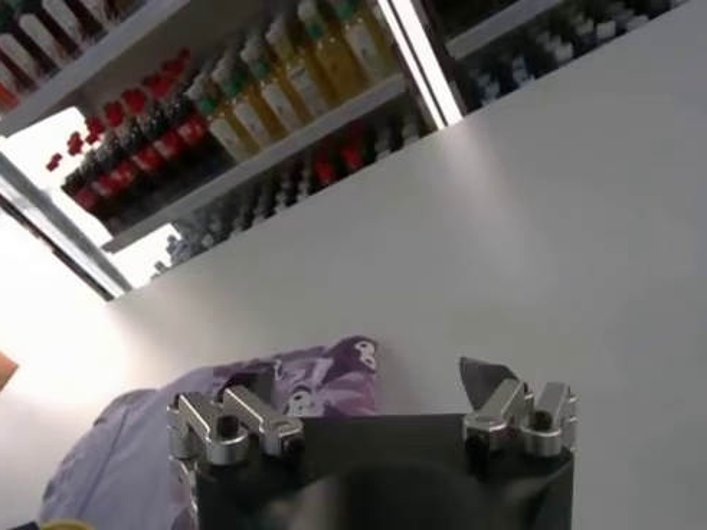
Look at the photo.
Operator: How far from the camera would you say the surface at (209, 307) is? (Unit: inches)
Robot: 18.9 inches
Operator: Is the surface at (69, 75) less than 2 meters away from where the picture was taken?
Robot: yes
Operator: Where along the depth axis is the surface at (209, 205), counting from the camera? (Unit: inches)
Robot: 55.4 inches
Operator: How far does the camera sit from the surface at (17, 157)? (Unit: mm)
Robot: 1843 millimeters
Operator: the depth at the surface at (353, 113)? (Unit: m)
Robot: 1.013 meters
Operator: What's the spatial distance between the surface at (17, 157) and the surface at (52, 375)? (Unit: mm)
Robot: 1670 millimeters
